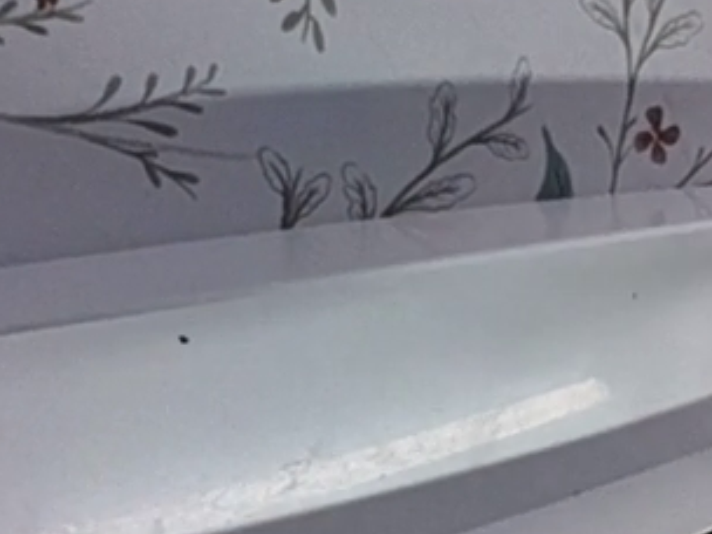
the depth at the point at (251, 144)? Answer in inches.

Approx. 5.8in.

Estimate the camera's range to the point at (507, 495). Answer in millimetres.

Approx. 185mm.

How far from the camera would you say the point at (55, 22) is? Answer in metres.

Approx. 0.128m.

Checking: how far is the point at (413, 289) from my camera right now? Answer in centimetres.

Approx. 16.4cm.

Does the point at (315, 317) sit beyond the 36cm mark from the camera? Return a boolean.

False

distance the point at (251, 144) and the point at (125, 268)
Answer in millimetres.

Approx. 33mm.

